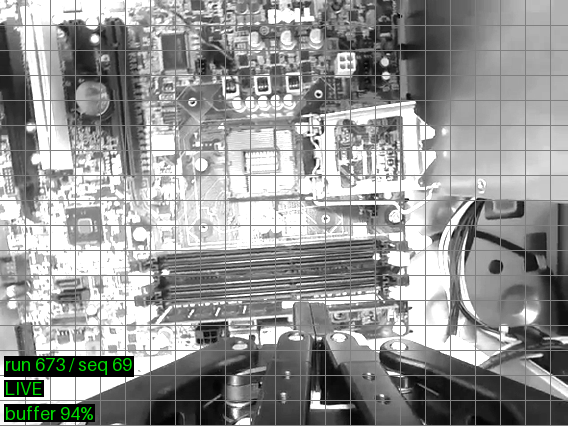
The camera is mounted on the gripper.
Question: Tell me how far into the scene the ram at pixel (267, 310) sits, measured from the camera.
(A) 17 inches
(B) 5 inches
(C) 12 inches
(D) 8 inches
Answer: (D)

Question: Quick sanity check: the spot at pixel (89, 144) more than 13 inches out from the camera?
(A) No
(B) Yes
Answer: (A)

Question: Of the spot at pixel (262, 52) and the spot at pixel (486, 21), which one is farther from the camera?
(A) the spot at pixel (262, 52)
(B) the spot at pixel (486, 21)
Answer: (A)

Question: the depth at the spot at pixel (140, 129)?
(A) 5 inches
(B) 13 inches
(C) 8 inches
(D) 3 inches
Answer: (C)

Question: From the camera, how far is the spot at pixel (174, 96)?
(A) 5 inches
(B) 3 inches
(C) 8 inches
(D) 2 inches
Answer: (C)

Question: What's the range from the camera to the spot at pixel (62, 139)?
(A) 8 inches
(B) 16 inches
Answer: (A)

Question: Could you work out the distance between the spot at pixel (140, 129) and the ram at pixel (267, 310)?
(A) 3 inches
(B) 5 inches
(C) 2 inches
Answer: (B)

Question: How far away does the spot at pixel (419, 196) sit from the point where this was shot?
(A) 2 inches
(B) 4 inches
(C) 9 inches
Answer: (C)

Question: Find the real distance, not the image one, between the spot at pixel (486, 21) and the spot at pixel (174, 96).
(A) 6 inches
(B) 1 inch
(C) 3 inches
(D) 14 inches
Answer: (A)

